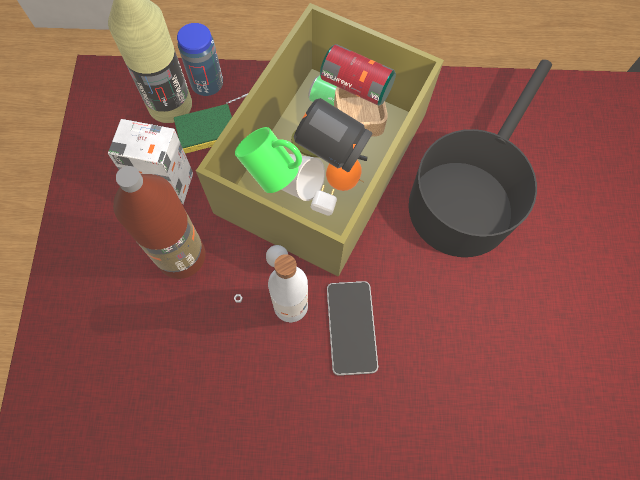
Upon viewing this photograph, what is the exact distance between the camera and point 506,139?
0.961 meters

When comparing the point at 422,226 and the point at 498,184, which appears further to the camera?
the point at 498,184

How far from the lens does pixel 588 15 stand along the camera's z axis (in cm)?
234.4

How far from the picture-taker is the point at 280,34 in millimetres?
2283

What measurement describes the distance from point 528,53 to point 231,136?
178.5 cm

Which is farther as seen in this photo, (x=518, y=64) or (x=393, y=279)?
(x=518, y=64)

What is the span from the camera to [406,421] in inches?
35.65

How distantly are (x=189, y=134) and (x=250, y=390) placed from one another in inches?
19.24

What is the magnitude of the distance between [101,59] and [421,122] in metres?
0.668

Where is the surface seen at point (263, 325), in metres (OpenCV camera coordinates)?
(-0.097, 0.147, 0.957)

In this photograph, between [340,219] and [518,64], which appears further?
[518,64]

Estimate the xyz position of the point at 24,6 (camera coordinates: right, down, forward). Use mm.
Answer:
(-1151, -909, 2162)

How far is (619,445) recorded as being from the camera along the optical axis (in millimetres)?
898

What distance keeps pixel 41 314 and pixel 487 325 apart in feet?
2.529

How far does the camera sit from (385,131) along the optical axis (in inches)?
43.00

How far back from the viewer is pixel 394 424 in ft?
2.965

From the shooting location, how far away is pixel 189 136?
1055mm

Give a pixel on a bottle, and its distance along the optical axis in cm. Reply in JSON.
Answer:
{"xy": [158, 222], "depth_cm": 76.5}

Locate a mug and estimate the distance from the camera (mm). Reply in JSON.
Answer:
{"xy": [268, 159], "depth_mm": 878}
